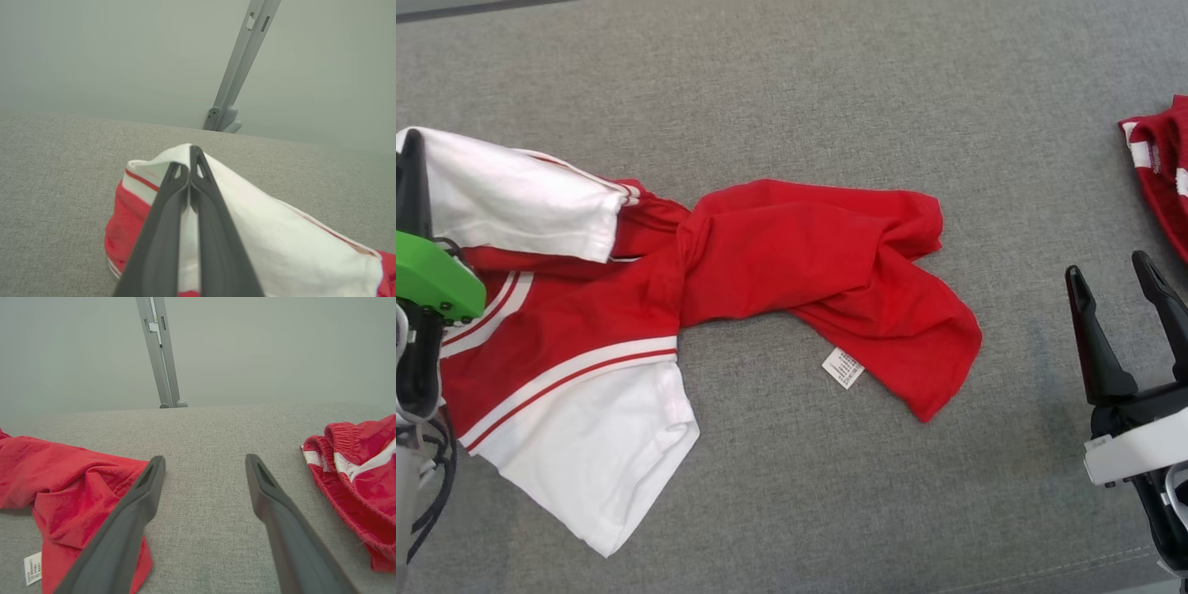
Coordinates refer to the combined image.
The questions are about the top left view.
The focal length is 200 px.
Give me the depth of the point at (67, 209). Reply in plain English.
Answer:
The range from the camera to the point at (67, 209) is 18 cm.
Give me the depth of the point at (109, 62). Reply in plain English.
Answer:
The range from the camera to the point at (109, 62) is 48 cm.
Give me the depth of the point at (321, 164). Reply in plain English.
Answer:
The range from the camera to the point at (321, 164) is 34 cm.
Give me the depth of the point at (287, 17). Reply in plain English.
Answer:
The range from the camera to the point at (287, 17) is 48 cm.
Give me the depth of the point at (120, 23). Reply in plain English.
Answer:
The range from the camera to the point at (120, 23) is 43 cm.
